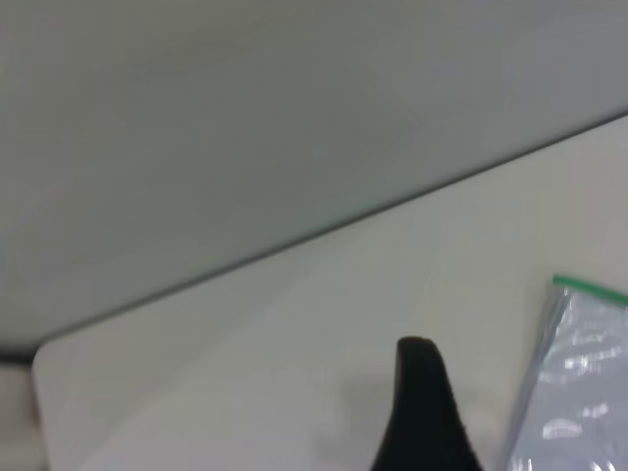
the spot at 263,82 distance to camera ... 42 cm.
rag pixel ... Not found.
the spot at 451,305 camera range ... 63 cm.
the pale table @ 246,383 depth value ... 64 cm.
